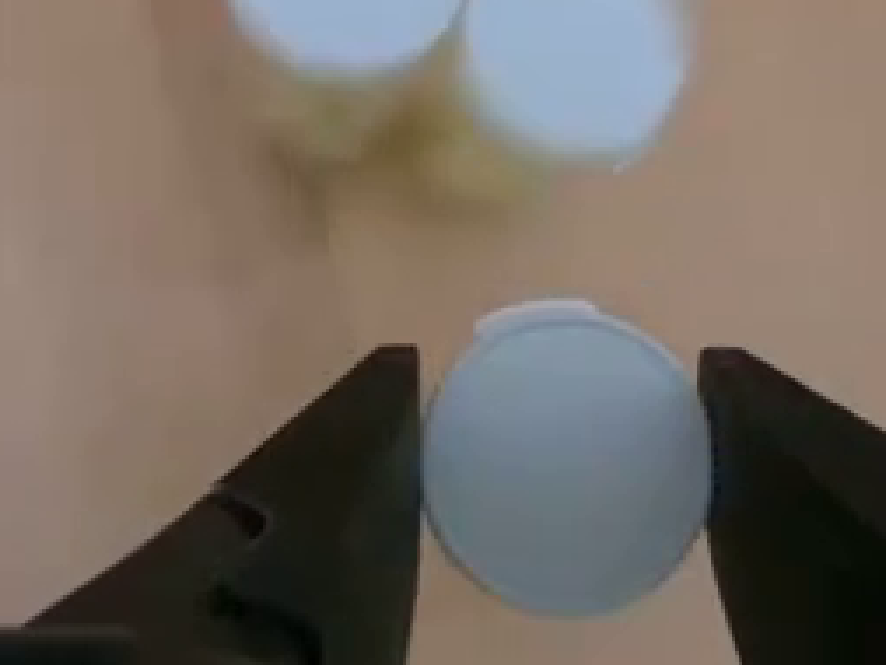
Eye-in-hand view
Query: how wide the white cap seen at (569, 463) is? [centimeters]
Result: About 2.6 cm across.
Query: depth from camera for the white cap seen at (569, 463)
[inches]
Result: 3.9 in, roughly.
